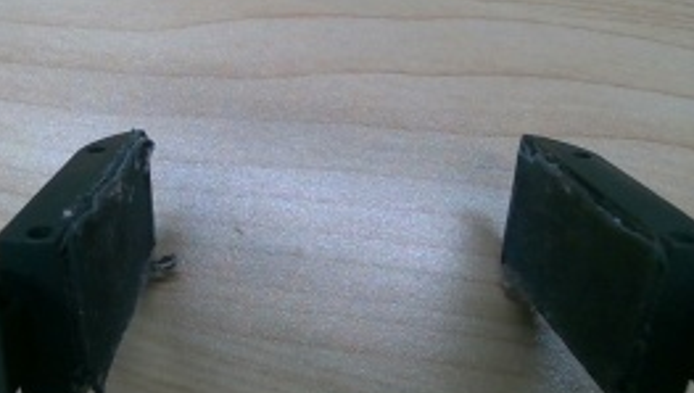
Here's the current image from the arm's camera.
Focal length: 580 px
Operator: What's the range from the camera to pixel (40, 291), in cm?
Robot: 6.1 centimetres.
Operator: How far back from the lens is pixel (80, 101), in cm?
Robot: 11.4 centimetres.
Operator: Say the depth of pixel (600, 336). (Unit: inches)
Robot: 3.0 inches.
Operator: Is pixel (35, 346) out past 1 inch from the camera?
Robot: Yes.
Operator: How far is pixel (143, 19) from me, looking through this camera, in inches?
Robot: 4.9 inches.
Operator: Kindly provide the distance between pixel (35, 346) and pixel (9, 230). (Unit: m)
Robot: 0.014 metres.
